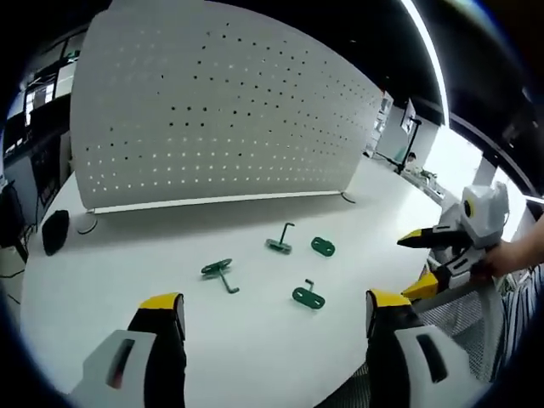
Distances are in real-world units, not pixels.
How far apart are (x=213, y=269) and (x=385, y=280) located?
309mm

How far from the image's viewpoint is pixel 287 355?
0.495ft

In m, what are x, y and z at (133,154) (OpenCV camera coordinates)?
(-0.226, -0.089, 0.213)

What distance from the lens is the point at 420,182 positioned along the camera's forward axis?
230.8 centimetres

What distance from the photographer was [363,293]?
24.9 cm

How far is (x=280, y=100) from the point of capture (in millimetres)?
287

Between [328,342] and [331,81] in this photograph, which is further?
[331,81]

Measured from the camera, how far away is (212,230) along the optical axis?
28.7 cm

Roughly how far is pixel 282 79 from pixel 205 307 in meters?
0.370

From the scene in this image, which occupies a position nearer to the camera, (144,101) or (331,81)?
(144,101)

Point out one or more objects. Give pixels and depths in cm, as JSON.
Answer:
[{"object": "white table", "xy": [127, 255], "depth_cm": 19.0}]

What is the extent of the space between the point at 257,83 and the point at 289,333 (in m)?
0.368

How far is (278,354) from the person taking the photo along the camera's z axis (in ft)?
0.496

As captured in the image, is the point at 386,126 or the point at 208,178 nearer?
the point at 208,178

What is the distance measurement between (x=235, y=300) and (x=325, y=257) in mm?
177

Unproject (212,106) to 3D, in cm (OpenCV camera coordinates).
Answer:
(-9.7, -16.3, 24.0)

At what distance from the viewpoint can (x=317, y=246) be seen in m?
0.309

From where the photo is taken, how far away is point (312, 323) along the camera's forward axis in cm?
19.3
